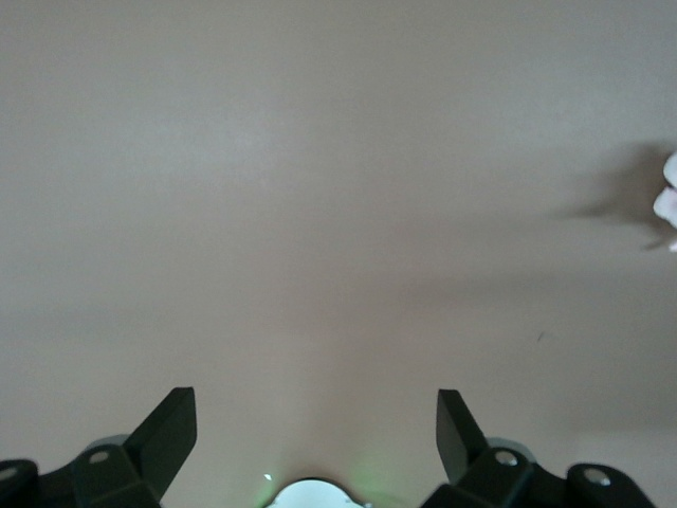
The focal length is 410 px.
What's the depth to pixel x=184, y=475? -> 72.2 centimetres
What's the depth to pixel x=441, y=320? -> 64.7 centimetres
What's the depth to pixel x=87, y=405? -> 69.9 centimetres
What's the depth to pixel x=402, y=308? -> 64.5 centimetres
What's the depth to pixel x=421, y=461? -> 70.0 centimetres
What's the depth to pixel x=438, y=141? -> 59.2 centimetres
